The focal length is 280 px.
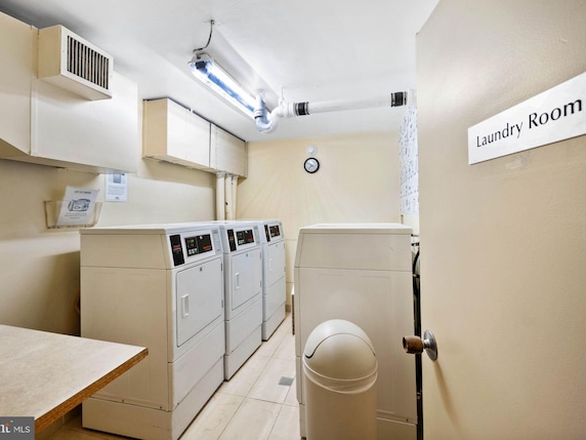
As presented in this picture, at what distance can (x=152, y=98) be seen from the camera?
251 centimetres

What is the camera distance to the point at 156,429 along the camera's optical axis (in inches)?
67.1

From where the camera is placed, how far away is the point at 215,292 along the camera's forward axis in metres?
2.19

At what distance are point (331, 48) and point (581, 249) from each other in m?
1.84

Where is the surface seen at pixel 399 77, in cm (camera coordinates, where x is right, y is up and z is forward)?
(84, 113, 221)

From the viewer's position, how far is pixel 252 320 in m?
2.78

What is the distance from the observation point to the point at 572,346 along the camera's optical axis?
438 mm

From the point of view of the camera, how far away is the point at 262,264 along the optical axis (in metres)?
3.07

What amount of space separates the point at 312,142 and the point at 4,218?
320cm

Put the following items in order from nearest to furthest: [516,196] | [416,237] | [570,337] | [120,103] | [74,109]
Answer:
[570,337]
[516,196]
[74,109]
[120,103]
[416,237]

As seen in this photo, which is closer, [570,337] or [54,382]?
[570,337]

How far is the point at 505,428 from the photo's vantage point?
57 centimetres

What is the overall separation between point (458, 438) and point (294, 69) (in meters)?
2.20

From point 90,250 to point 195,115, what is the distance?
1.69m

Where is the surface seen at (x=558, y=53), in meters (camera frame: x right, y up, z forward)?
(0.43, 0.27, 0.46)

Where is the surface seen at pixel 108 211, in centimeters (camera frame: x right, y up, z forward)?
(-147, 6, 220)

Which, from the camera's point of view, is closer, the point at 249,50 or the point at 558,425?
the point at 558,425

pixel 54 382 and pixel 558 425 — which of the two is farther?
pixel 54 382

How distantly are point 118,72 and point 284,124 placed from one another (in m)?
1.78

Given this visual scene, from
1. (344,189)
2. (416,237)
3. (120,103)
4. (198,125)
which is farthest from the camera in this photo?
(344,189)

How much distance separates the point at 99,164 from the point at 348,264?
168cm

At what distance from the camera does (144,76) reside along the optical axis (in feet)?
6.96

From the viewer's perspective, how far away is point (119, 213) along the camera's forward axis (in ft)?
7.55
